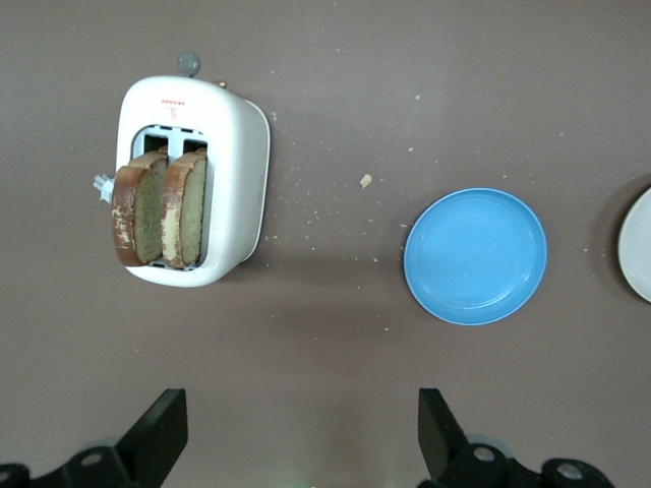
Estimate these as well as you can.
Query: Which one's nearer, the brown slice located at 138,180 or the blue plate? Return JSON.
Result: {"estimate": "brown slice"}
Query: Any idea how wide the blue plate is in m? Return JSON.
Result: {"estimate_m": 0.196}
